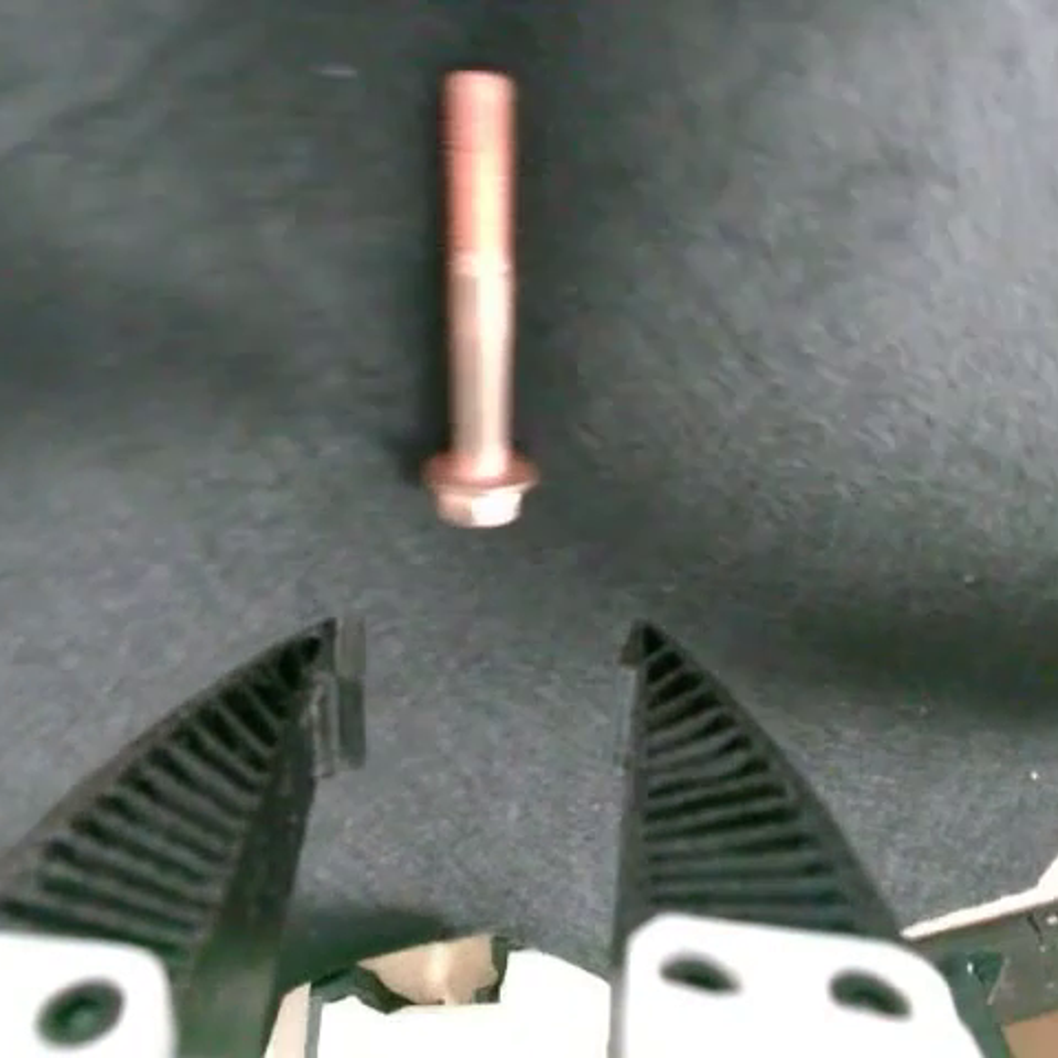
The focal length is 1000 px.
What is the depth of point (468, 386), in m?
0.166
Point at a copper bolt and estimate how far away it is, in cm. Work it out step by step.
Pixel: (481, 298)
Endpoints: (481, 71), (481, 527)
Size in the image = 527 - 71 = 456 px
True size ≈ 7.2 cm
Distance = focal length × true size / size in the image = 1000 × 7.2 / 456 = 15.8 cm
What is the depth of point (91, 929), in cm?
8.2
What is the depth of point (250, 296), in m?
0.168
